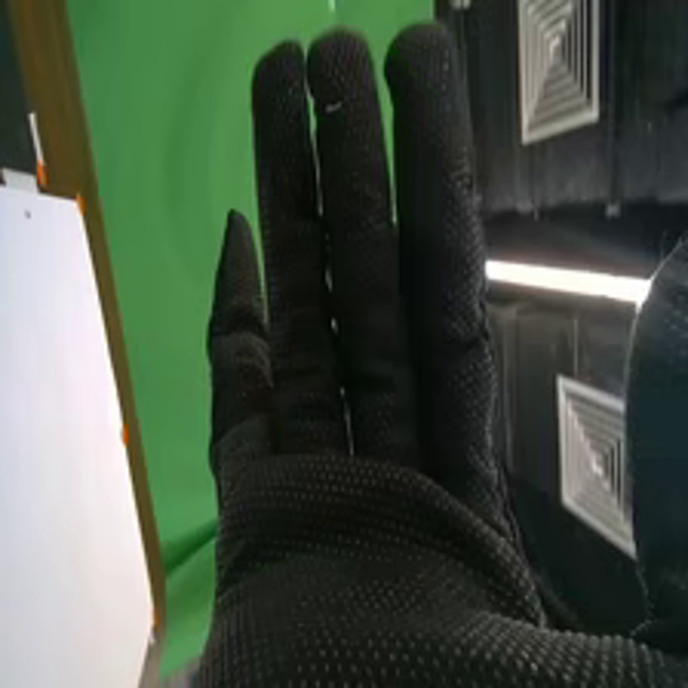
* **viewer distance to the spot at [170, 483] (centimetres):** 122.8
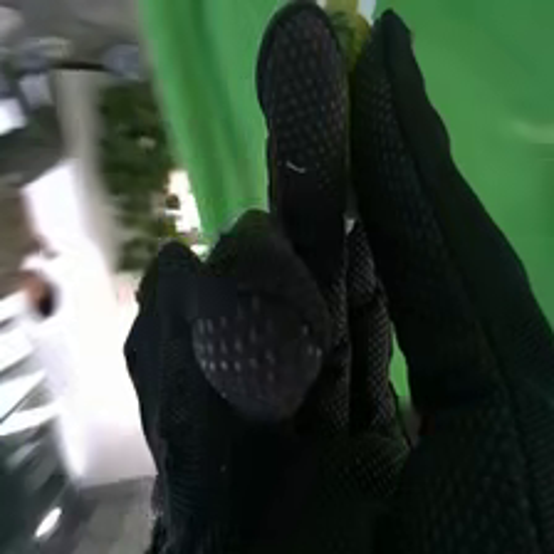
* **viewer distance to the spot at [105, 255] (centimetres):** 250.8
